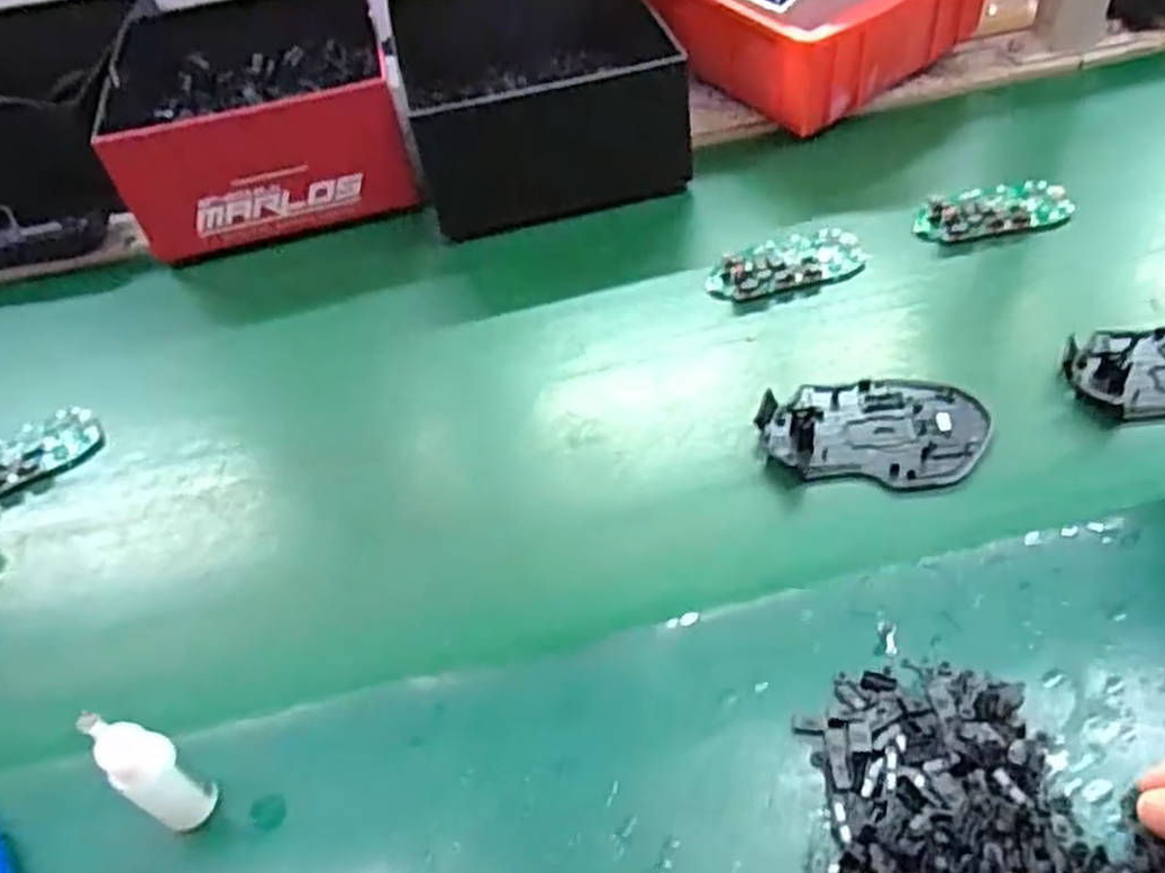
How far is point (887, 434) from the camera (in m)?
0.459
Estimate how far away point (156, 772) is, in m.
0.322
